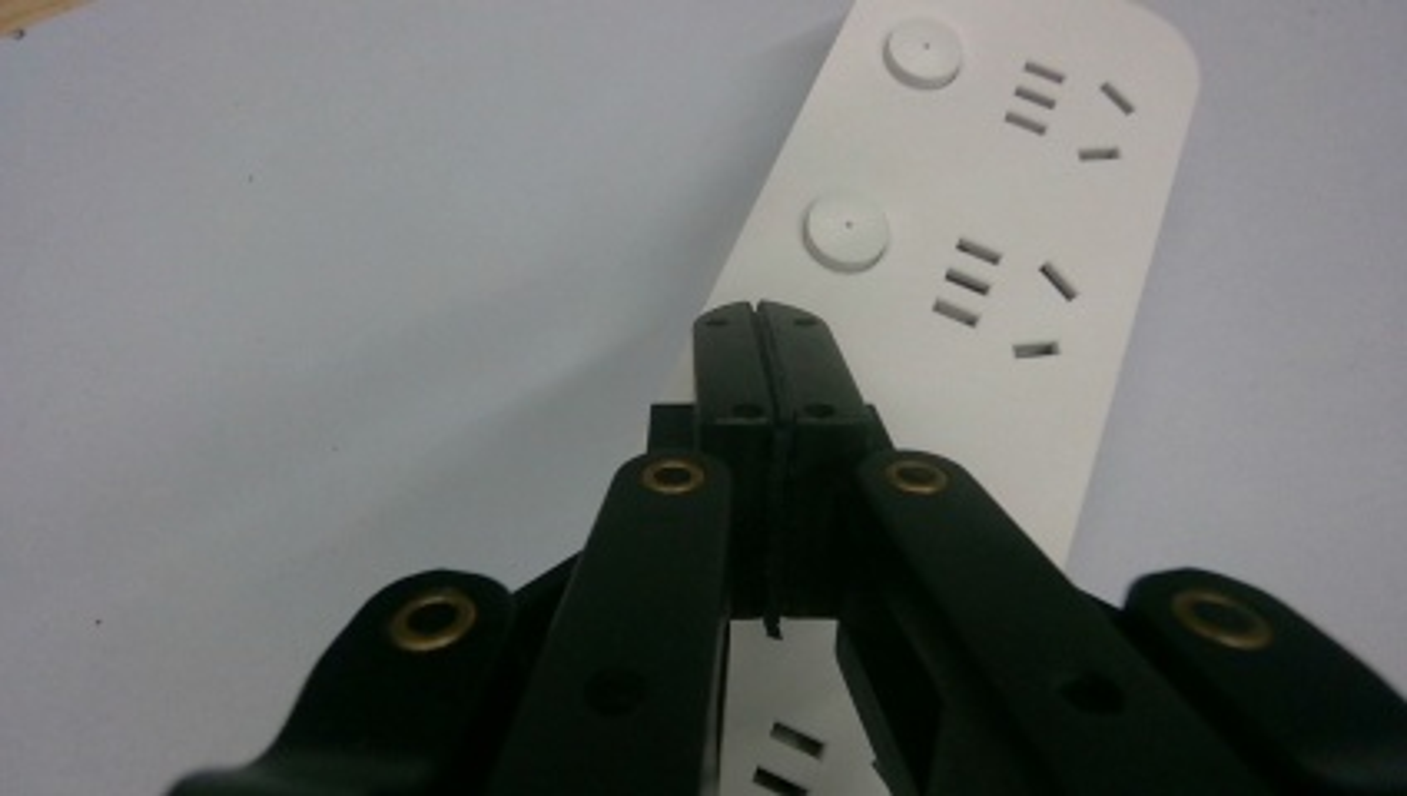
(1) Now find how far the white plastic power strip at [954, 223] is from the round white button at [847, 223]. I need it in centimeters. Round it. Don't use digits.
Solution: Two centimetres
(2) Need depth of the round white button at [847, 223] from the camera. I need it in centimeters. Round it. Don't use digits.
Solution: Thirteen centimetres
